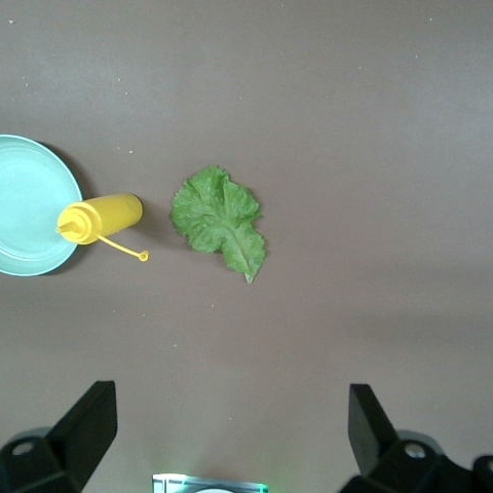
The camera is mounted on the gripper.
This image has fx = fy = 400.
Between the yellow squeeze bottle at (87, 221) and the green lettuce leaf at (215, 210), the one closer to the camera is the yellow squeeze bottle.
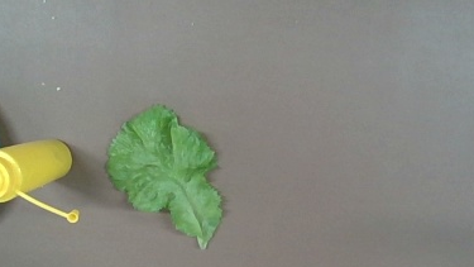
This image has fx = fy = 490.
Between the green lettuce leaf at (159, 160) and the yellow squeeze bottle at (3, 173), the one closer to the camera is the yellow squeeze bottle.
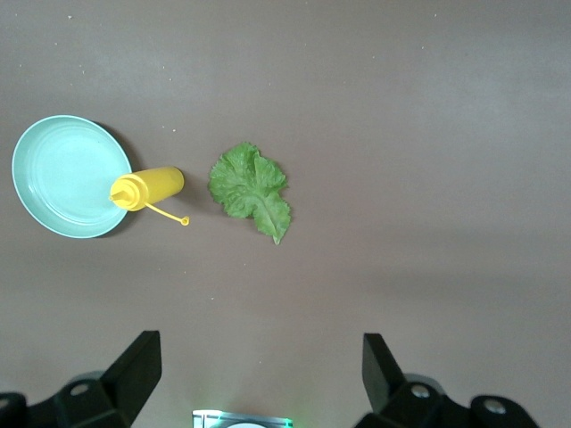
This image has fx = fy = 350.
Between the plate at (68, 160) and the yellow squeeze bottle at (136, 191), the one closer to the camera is the yellow squeeze bottle.
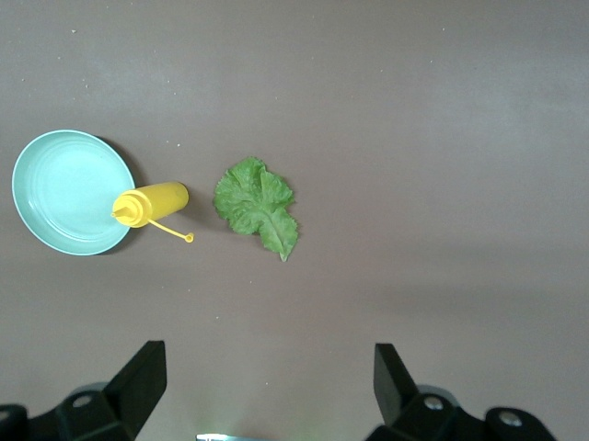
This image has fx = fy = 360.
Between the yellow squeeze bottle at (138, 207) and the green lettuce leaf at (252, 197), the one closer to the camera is the yellow squeeze bottle.
